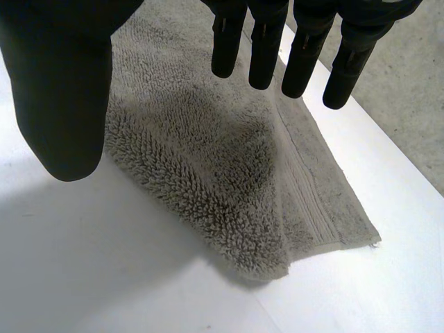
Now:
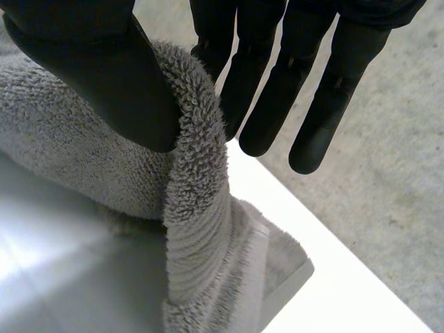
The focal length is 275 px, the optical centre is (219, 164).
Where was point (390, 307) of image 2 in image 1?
[422, 188]
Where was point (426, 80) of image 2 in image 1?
out of view
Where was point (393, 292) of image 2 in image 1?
[430, 182]
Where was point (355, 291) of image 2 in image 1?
[386, 162]
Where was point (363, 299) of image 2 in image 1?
[393, 170]
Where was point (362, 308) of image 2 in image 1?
[390, 174]
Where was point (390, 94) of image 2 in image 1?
out of view
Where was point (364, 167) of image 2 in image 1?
[426, 40]
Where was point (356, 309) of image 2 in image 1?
[383, 172]
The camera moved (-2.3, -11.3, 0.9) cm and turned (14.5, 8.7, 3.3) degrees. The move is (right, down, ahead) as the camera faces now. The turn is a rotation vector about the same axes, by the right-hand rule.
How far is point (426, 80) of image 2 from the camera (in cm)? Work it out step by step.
Match in image 1: out of view, so can't triangulate
Depth ≈ 50.6 cm
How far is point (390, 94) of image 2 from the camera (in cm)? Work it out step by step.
Match in image 1: out of view, so can't triangulate
Depth ≈ 53.3 cm
